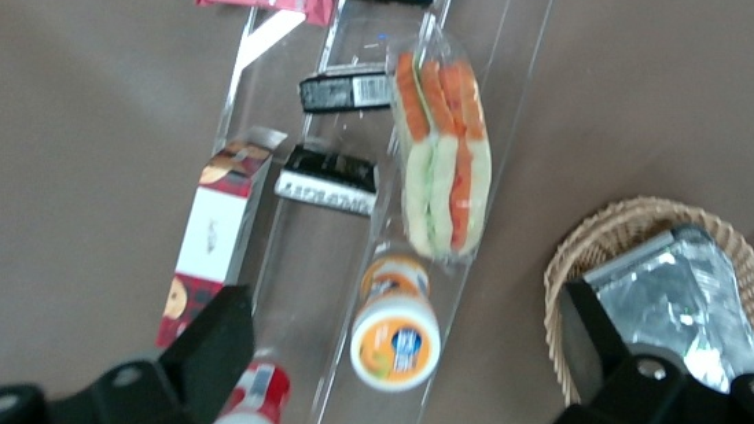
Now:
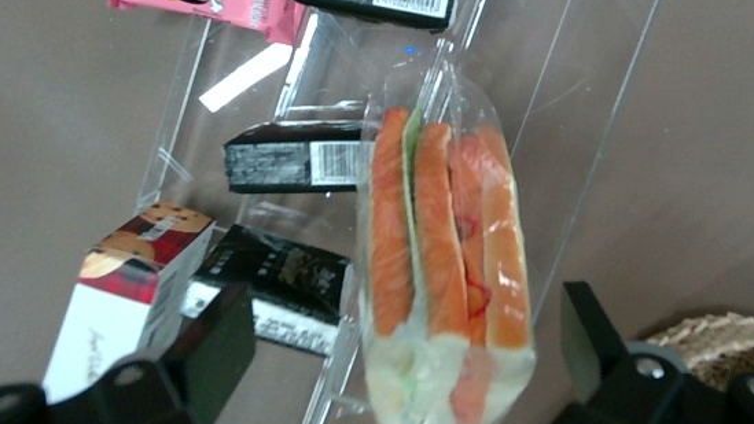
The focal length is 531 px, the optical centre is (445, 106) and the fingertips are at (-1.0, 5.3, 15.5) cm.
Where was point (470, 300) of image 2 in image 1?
[457, 127]
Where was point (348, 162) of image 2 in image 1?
[376, 90]
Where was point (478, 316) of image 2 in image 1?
[461, 129]
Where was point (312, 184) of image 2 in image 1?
[355, 105]
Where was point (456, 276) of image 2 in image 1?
[449, 121]
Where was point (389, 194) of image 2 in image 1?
[409, 92]
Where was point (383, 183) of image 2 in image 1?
[405, 88]
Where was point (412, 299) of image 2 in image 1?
[429, 128]
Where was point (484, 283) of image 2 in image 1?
[463, 123]
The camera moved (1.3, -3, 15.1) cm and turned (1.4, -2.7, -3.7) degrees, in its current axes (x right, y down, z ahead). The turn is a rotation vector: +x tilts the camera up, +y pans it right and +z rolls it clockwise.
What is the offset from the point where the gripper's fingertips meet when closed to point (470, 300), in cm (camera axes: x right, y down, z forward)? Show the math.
Match in image 1: (457, 127)
Lens distortion: small
With the camera's turn undone = (457, 127) rotated by (-1.4, 2.7, 3.7) degrees = (480, 142)
Parallax in y = 142 − 300 = -158 px
Pixels from centre = 142 − 106 = 36 px
Depth = (focal length × move down − pixels from centre × move ahead) / parallax = (531 × (-3) − 36 × 15.1) / (-158) = (-1593 − 543.6) / (-158) = -2136.6 / (-158) = 13.5 cm
Right of the camera = (x − centre x) × depth / focal length = (470 − 445) × 13.5 / 531 = 0.6 cm
Down from the camera = (y − centre y) × depth / focal length = (300 − 106) × 13.5 / 531 = 4.9 cm
Offset = (right, down, depth) − fingertips = (0.6, 4.9, 13.5) − (-1.0, 5.3, 15.5) = (1.6, -0.4, -2.0) cm
Between the fingers? yes
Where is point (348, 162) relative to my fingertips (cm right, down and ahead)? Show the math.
Match in image 1: (376, 90)
Lens distortion: small
With the camera's turn undone = (376, 90) rotated by (-1.4, 2.7, 3.7) degrees = (402, 99)
Parallax in y = 99 − 162 = -63 px
Pixels from centre = 99 − 106 = -7 px
Depth = (focal length × move down − pixels from centre × move ahead) / parallax = (531 × (-3) − (-7) × 15.1) / (-63) = (-1593 − (-105.7)) / (-63) = -1487.3 / (-63) = 23.6 cm
Right of the camera = (x − centre x) × depth / focal length = (348 − 445) × 23.6 / 531 = -4.3 cm
Down from the camera = (y − centre y) × depth / focal length = (162 − 106) × 23.6 / 531 = 2.5 cm
Offset = (right, down, depth) − fingertips = (-4.3, 2.5, 23.6) − (-1.0, 5.3, 15.5) = (-3.3, -2.8, 8.1) cm
Between the fingers? no
